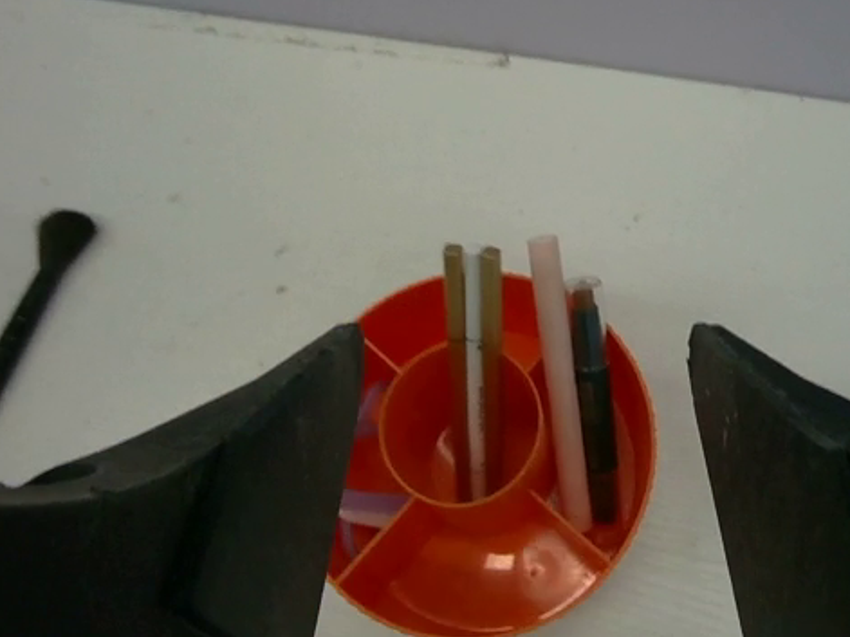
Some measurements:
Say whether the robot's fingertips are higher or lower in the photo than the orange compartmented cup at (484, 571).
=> higher
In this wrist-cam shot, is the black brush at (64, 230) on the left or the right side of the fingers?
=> left
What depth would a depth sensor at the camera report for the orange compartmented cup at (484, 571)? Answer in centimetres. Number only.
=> 31.4
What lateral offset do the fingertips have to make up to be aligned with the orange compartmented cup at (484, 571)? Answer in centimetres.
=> left by 1.9
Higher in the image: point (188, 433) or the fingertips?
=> the fingertips
